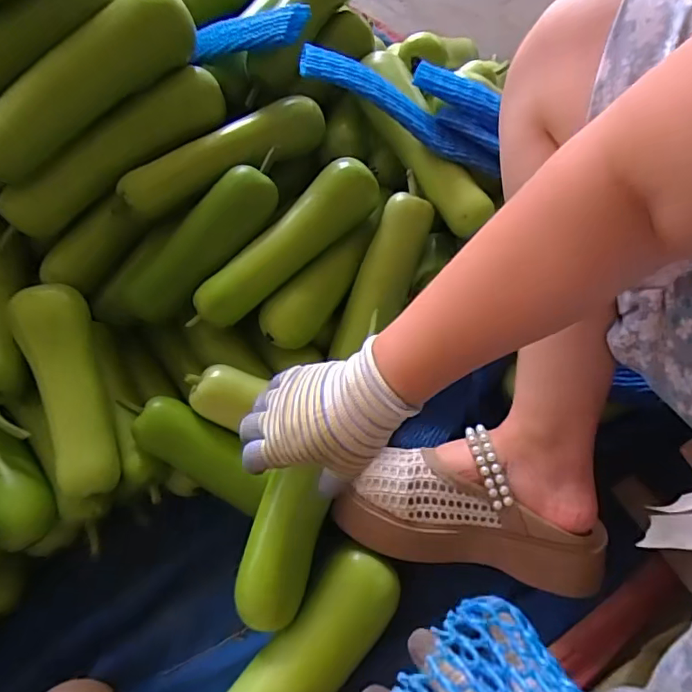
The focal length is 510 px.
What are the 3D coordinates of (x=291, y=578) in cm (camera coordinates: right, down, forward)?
(-4.7, 20.1, 44.7)

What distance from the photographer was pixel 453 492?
465mm

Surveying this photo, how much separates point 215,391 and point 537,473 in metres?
0.304

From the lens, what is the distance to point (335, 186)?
0.539m

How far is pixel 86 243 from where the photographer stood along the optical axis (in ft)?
1.761

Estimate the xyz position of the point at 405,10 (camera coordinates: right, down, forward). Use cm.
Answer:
(10.7, -59.7, 90.9)

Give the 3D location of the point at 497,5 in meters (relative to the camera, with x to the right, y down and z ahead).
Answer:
(0.267, -0.602, 0.898)

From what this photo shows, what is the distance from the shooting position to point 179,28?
20.49 inches

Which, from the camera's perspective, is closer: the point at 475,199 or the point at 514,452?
the point at 514,452

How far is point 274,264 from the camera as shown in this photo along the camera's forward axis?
539mm

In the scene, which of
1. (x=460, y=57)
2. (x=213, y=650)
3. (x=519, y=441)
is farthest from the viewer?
(x=460, y=57)

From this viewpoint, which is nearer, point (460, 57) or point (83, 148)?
point (83, 148)

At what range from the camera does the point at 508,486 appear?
17.78 inches

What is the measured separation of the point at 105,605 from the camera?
521 millimetres

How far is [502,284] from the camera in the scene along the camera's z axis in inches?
11.35

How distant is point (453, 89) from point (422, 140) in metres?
0.070

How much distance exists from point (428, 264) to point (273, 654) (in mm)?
425

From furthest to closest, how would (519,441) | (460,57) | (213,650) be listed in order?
(460,57) > (213,650) > (519,441)

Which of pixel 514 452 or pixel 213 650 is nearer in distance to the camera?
pixel 514 452

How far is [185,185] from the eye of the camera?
0.546m

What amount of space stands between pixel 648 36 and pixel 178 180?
0.429 meters

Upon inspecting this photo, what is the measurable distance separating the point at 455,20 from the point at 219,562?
93.4 centimetres

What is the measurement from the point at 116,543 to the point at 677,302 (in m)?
0.564
